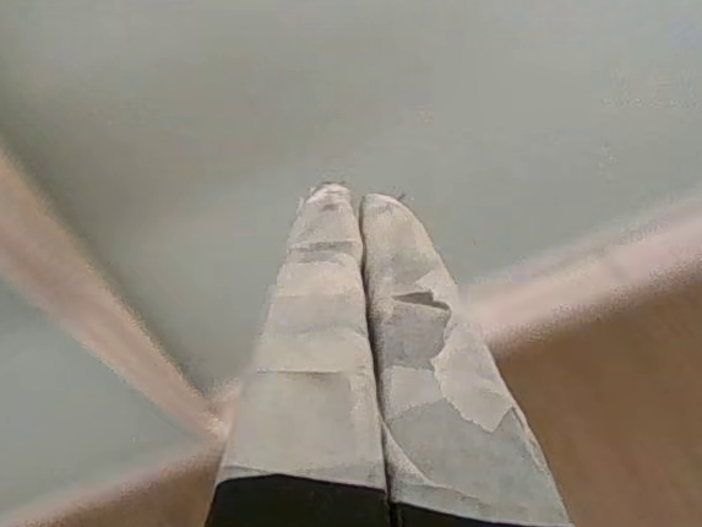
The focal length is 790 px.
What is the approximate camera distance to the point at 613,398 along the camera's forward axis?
92.8 cm

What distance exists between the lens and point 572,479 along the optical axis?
0.89 m

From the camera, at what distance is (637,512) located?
0.88 m

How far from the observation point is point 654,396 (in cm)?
93.5

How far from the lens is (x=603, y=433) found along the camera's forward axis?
91.1cm

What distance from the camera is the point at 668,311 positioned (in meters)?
0.98
